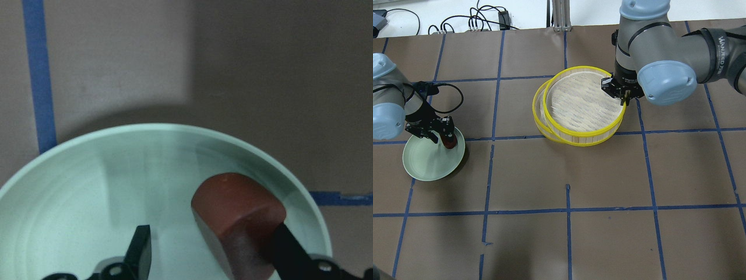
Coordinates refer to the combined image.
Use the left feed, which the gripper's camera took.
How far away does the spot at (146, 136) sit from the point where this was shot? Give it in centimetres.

About 13.0 centimeters from the camera.

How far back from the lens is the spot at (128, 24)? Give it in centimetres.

I'd estimate 13.5 centimeters.

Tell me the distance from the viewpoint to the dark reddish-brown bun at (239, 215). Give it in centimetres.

I'd say 12.4 centimeters.

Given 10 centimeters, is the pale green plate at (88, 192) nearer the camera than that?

No.

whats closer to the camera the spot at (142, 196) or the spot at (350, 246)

The spot at (142, 196) sits closer.

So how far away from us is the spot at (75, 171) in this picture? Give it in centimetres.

Its depth is about 14.2 centimeters.

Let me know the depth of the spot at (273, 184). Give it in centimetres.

That's 14.7 centimeters.

